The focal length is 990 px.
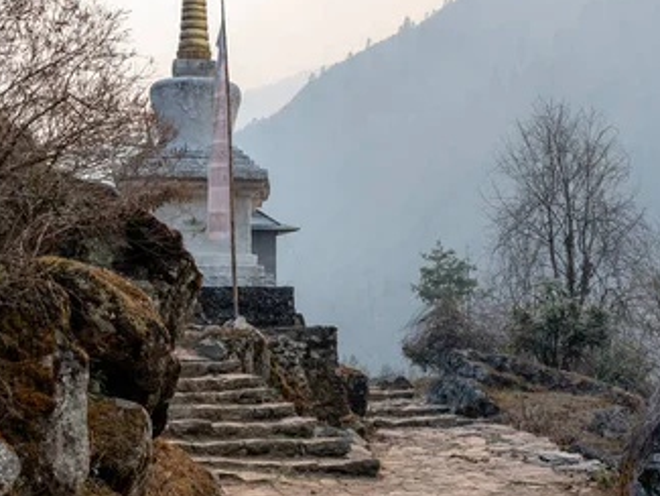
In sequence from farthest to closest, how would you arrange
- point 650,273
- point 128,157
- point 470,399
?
point 650,273 > point 470,399 > point 128,157

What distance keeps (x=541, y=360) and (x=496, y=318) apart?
12.6 ft

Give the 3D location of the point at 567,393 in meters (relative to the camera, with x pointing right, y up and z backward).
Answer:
(3.94, -2.40, -16.43)

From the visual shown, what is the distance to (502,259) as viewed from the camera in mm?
26820

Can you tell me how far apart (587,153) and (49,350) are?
2121cm

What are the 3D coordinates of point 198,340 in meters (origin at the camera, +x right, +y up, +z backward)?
(-1.44, -1.01, -10.91)

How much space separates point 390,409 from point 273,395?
5.30 meters

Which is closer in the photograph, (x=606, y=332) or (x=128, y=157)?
(x=128, y=157)

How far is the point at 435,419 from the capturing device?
46.9 feet

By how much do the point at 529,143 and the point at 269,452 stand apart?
57.9 feet

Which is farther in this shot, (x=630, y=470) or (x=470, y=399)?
(x=470, y=399)

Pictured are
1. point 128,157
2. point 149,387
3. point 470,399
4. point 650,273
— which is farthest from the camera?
point 650,273

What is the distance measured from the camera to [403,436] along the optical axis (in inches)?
499

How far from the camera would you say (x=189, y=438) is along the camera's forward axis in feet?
27.8

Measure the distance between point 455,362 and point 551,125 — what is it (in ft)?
32.4

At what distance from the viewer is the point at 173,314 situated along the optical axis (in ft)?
25.7

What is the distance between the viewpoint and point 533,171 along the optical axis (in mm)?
24612

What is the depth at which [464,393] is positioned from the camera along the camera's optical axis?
15361mm

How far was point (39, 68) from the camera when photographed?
5.57 meters

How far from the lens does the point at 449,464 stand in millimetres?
9763

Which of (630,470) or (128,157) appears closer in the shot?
(630,470)

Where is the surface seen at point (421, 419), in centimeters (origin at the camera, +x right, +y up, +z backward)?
(131, -246, -1428)

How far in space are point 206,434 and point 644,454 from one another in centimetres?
434
